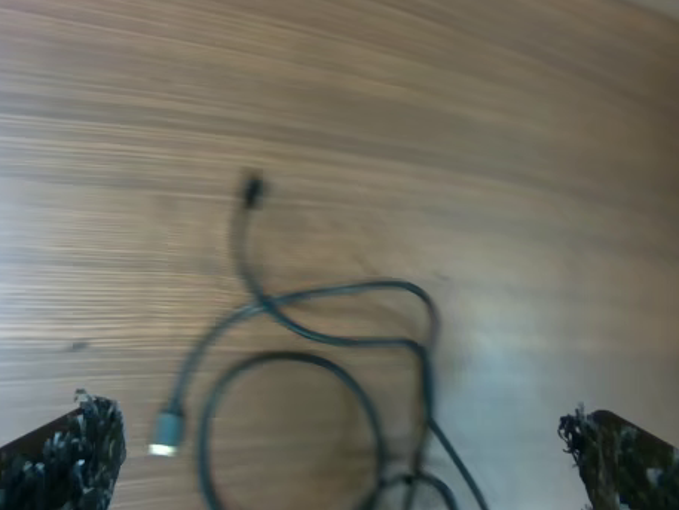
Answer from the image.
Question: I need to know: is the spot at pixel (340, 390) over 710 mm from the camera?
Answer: no

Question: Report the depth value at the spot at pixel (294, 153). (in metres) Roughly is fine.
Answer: Estimated at 0.37 m.

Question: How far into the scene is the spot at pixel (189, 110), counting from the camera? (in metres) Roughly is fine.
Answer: Somewhere near 0.34 m.

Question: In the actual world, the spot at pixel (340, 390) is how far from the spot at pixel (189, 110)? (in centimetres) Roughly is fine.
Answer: It comes to 23 cm.

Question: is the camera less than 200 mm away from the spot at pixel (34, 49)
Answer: no

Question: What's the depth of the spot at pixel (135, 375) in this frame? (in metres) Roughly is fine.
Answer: Somewhere near 0.31 m.

